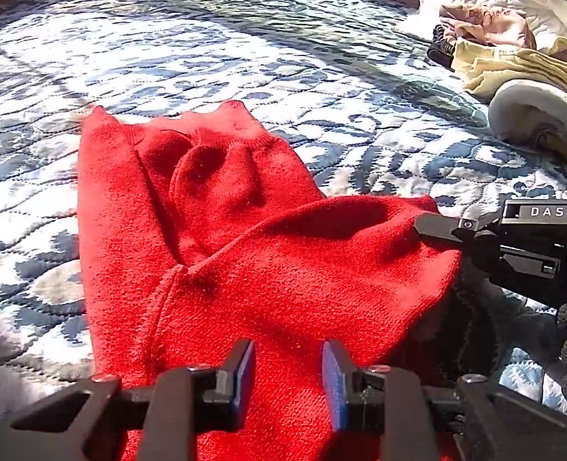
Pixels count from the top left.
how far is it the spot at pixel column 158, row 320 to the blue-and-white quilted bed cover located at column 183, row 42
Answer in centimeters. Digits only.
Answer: 54.4
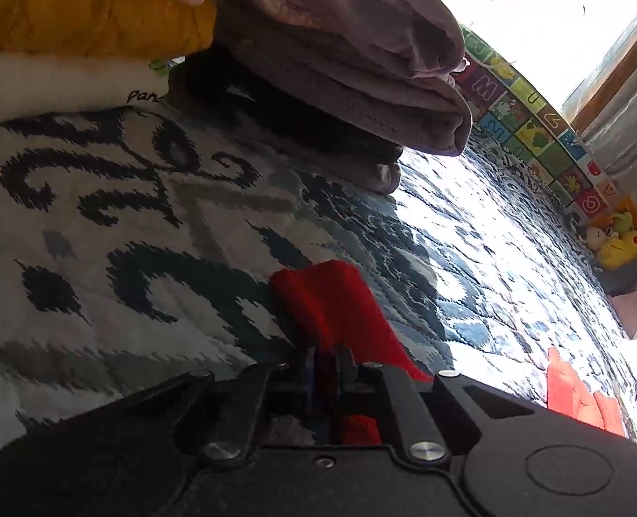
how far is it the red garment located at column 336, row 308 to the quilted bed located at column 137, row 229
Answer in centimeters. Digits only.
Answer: 10.8
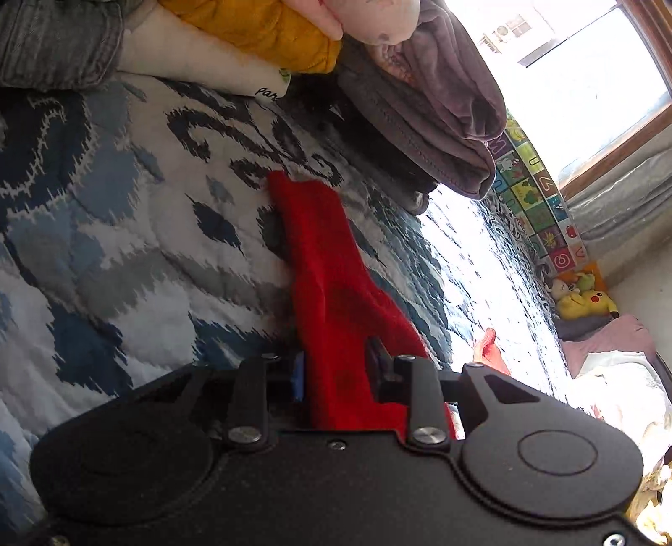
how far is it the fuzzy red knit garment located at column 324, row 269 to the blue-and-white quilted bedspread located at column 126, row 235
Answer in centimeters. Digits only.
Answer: 10.6
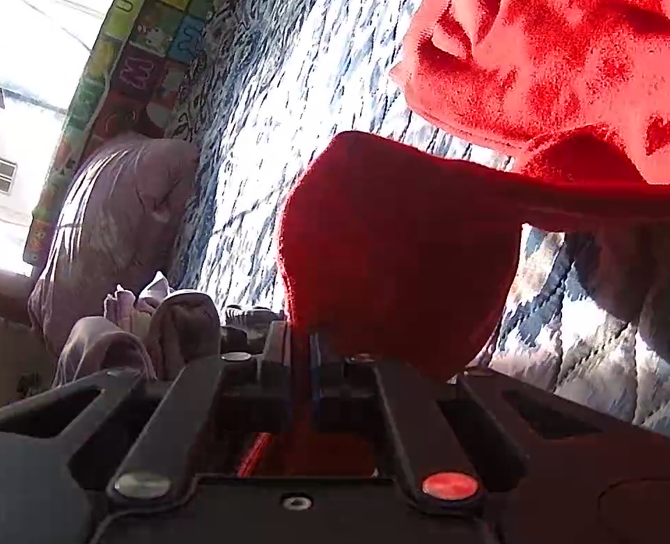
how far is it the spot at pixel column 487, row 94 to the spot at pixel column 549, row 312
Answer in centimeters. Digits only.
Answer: 13.8
